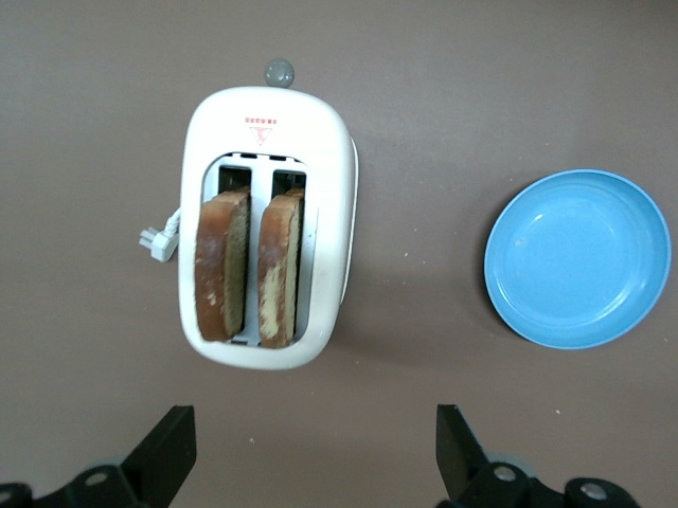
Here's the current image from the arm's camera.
To reach the blue plate at (x=577, y=254), the bread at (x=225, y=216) would have to move horizontally in the image, toward the right.
the depth move for the blue plate at (x=577, y=254) to reach the bread, relative to the camera, is closer
